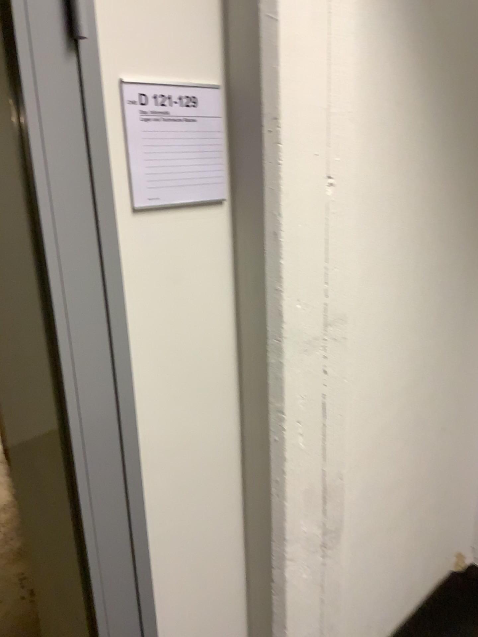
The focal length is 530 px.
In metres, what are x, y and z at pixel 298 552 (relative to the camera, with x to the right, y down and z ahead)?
(0.15, 0.60, 1.32)

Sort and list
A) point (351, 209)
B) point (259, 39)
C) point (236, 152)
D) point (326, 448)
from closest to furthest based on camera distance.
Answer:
point (259, 39), point (236, 152), point (351, 209), point (326, 448)

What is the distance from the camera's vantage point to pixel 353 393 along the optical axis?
54.1 inches

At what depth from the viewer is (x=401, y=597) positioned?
183 cm

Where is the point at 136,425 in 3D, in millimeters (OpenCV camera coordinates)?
(-200, 225, 1047)

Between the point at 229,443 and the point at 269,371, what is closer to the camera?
the point at 269,371

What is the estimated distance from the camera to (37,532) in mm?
1742

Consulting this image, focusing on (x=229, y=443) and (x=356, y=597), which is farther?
(x=356, y=597)

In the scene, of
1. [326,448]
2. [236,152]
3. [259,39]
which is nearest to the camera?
[259,39]

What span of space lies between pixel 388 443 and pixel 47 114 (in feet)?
4.12

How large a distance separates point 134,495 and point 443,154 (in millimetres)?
1186

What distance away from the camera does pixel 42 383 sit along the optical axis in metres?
1.38

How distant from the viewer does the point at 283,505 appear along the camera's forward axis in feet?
4.04

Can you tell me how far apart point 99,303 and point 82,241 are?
12 cm

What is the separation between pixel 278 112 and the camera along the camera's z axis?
0.99 meters

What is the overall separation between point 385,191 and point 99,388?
83 centimetres

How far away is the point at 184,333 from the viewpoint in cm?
109

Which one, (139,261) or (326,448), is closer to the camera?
(139,261)

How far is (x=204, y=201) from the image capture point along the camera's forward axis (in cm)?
106

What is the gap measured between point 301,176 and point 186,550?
34.3 inches

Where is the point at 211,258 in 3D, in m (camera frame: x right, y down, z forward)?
(-0.05, -0.11, 1.10)

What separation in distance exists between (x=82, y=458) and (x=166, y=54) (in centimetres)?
75

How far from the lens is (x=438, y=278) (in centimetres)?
157
